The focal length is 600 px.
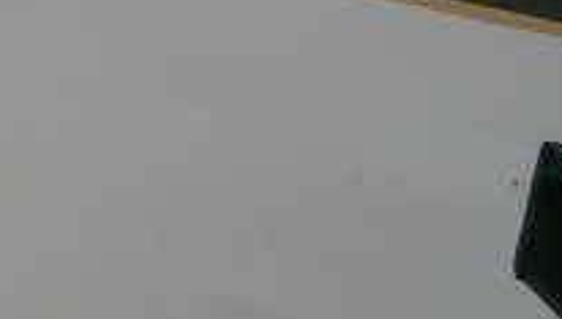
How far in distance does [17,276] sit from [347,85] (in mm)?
204

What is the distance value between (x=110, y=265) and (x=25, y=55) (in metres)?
0.169

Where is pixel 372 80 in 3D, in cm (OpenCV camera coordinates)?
(4.8, -4.4, 33.7)

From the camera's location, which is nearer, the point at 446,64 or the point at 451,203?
the point at 451,203

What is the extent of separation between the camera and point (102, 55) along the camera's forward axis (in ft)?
1.042

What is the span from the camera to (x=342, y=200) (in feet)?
0.795

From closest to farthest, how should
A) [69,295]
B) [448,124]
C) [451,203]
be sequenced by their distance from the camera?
[69,295], [451,203], [448,124]

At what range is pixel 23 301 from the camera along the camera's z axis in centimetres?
17.3

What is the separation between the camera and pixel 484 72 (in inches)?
14.45

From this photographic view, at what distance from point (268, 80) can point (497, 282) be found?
0.505 feet

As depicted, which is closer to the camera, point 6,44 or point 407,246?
point 407,246

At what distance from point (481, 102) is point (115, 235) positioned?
0.214m

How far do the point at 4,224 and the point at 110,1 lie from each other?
230 millimetres

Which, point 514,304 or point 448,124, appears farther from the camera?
point 448,124

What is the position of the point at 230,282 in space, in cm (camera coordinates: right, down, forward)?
(-1.7, 4.0, 19.6)

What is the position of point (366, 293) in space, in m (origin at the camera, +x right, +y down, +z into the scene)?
(0.027, 0.044, 0.203)

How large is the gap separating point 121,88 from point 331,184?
0.117m

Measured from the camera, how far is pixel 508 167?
0.928 ft

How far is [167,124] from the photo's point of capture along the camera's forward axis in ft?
0.883

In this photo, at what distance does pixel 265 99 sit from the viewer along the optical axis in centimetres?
30.2

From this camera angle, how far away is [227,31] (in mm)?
367

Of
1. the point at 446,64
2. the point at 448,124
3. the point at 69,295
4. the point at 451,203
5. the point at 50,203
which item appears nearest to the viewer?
the point at 69,295

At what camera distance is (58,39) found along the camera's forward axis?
328 millimetres
